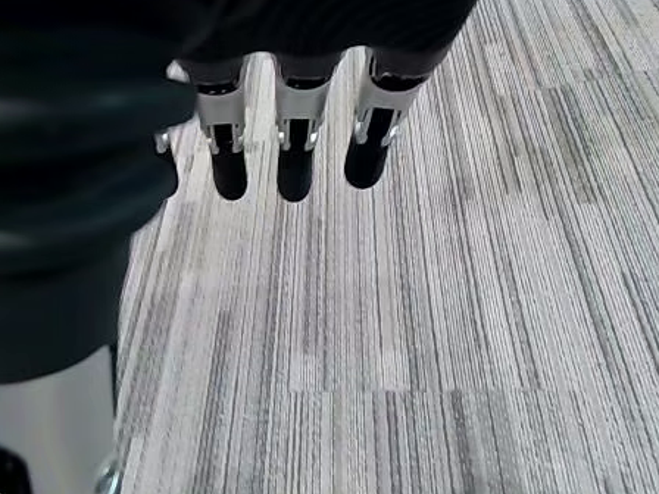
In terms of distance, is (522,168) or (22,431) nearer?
(22,431)

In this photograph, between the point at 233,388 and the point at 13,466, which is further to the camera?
the point at 233,388

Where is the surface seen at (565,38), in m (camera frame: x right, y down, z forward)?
(0.337, -0.299, 0.784)

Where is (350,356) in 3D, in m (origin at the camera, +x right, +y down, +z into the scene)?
(0.024, 0.127, 0.539)

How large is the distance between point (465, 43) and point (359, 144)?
0.740 metres

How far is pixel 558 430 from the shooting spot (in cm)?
46.2

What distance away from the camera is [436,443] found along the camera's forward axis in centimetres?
47.0

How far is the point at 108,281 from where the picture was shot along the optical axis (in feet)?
0.212

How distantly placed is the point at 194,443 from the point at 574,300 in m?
0.443

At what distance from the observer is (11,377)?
59 millimetres

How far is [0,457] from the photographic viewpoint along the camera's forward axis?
0.204 feet

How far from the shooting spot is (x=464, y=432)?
18.60 inches

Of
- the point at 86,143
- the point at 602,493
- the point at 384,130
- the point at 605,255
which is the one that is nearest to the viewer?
the point at 86,143

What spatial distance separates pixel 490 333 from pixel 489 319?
16 mm

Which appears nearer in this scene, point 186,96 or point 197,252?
point 186,96

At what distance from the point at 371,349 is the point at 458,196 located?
241 millimetres

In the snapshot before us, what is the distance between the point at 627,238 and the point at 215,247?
1.635 feet

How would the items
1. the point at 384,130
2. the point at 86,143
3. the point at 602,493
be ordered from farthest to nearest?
the point at 602,493
the point at 384,130
the point at 86,143

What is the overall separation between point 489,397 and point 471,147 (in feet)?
1.161

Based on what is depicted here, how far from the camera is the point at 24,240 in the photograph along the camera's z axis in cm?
5.1

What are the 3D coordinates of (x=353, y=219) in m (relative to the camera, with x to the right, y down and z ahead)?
(0.031, -0.036, 0.659)

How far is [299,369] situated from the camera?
0.540 m

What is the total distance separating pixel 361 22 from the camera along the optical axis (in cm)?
8.6
